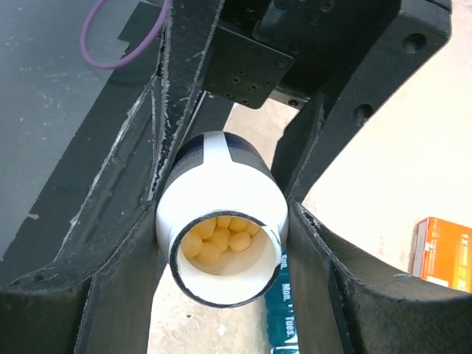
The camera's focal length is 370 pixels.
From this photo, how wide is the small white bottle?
0.045 m

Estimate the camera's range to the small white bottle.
0.123 m

